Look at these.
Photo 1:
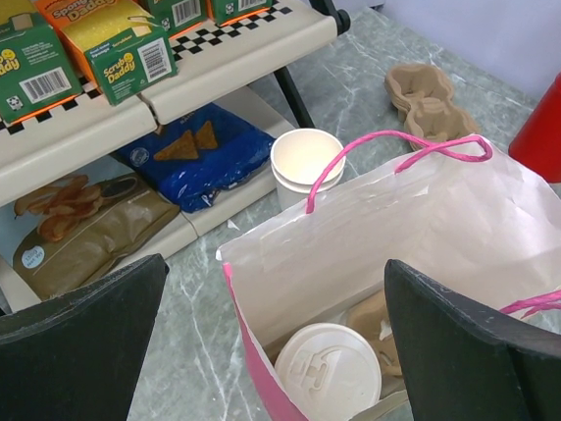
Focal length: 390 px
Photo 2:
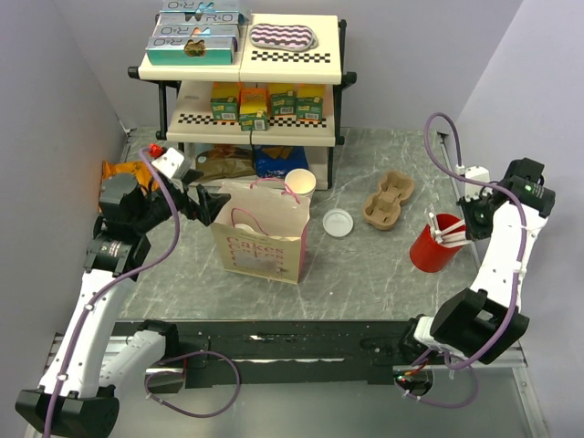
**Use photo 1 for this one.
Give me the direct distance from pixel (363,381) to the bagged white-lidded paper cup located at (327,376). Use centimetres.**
approx. 2.9 cm

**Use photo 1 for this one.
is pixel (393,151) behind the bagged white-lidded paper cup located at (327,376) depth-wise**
yes

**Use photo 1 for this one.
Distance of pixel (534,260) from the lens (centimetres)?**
approx. 27.0 cm

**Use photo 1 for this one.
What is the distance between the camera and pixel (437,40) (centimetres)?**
approx. 85.3 cm

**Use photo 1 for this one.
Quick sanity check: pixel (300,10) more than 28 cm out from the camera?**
yes

